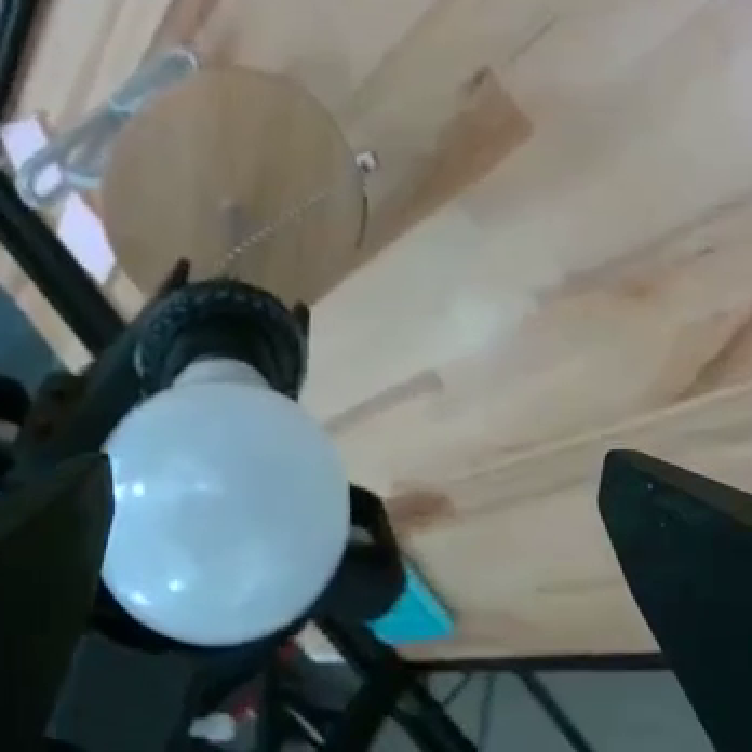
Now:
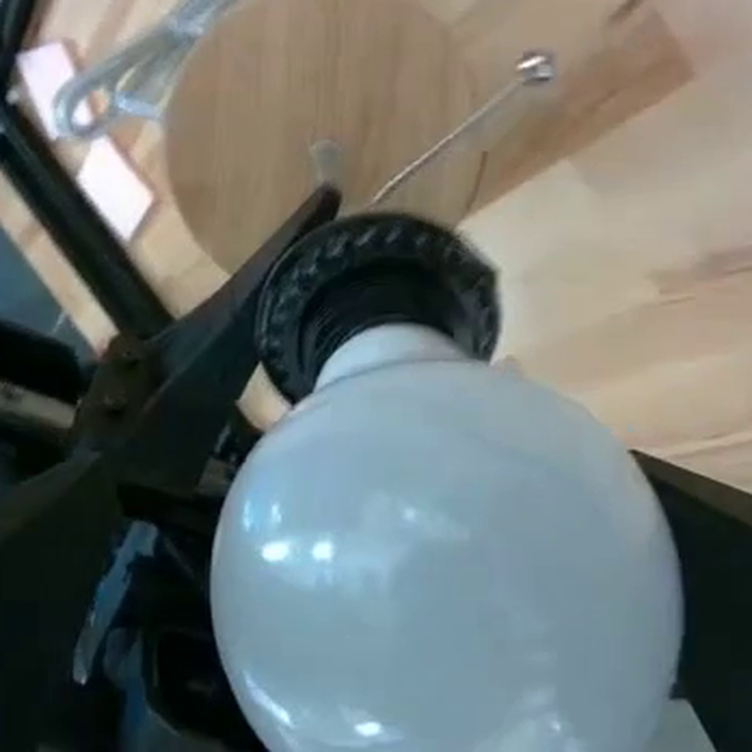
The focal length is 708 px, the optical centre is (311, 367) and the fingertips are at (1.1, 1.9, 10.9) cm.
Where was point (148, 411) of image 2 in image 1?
[68, 426]
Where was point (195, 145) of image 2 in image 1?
[126, 209]
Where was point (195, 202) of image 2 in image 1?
[130, 254]
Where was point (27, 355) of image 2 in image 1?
out of view
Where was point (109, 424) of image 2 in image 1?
[39, 437]
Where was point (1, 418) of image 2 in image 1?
out of view
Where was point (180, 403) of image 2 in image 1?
[89, 417]
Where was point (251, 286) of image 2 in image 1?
[135, 333]
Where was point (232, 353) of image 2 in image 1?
[128, 372]
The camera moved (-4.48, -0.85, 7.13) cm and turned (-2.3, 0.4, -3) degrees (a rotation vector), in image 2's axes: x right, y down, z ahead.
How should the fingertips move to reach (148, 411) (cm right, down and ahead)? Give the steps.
In image 1: (68, 426)
Lens distortion: small
Corrected for the turn = (68, 426) rotated by (2.3, -0.4, 3) degrees = (61, 385)
Disparity in x = 61 − 148 = -87 px
Pixels from centre = 61 − 311 = -250 px
Depth = (focal length × move right − pixels from centre × move ahead) ÷ disparity = (708 × (-4.48) − (-250) × 7.13) ÷ (-87) = (-3171.84 − (-1782.5)) ÷ (-87) = -1389.34 ÷ (-87) = 16.0 cm
Right of the camera = (x − centre x) × depth ÷ focal length = (148 − 311) × 16.0 ÷ 708 = -3.7 cm
Down from the camera = (y − centre y) × depth ÷ focal length = (411 − 367) × 16.0 ÷ 708 = 1.0 cm
Offset = (right, down, depth) − fingertips = (-3.7, 1.0, 16.0) − (1.1, 1.9, 10.9) = (-4.8, -0.9, 5.1) cm
Between the fingers? no
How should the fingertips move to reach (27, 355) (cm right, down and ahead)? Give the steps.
In image 1: out of view, so can't triangulate
Depth by eye ≈ 20.4 cm
Right of the camera = (x − centre x) × depth ÷ focal length = (27 − 311) × 20.4 ÷ 708 = -8.2 cm
Down from the camera = (y − centre y) × depth ÷ focal length = (355 − 367) × 20.4 ÷ 708 = -0.3 cm
Offset = (right, down, depth) − fingertips = (-8.2, -0.3, 20.4) − (1.1, 1.9, 10.9) = (-9.3, -2.2, 9.5) cm
Between the fingers? no
